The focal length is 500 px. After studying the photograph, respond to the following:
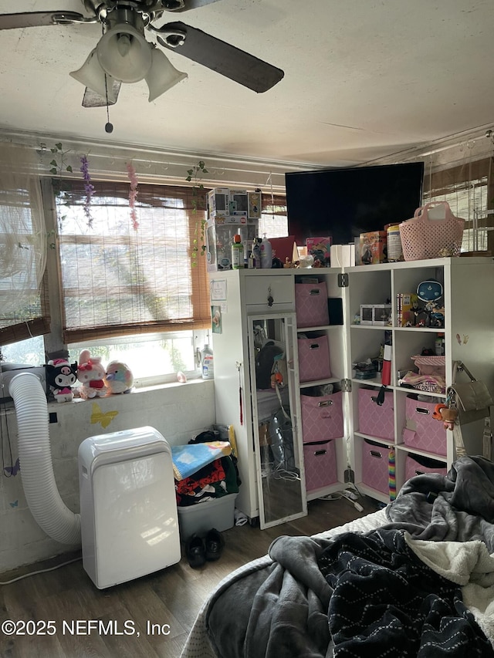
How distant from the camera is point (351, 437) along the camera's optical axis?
3.44 metres

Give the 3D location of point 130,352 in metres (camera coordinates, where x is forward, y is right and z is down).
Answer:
(3.32, -0.78, 0.16)

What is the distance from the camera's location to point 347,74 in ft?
7.39

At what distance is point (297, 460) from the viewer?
3.24 meters

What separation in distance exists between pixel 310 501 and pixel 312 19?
112 inches

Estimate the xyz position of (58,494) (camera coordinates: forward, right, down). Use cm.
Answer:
(269, -103, 90)

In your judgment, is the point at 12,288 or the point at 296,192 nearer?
the point at 12,288

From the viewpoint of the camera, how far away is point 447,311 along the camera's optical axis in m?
2.69

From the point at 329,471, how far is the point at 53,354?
6.56 feet

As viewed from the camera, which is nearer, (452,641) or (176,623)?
(452,641)

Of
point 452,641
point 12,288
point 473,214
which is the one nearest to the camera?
point 452,641

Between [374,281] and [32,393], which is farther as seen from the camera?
[374,281]

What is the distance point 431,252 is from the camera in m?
2.81

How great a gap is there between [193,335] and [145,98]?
163 centimetres

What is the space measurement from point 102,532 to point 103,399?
2.66 ft

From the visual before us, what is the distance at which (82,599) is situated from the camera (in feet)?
8.13

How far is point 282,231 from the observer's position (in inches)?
155

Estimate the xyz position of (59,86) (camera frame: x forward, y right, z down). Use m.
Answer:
(2.25, -0.85, -1.10)

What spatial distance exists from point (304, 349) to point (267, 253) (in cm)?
70

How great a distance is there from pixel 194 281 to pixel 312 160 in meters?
1.33

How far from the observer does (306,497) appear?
10.7 feet

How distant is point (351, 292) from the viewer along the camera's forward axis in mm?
3352

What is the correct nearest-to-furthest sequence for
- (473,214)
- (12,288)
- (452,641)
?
(452,641), (12,288), (473,214)
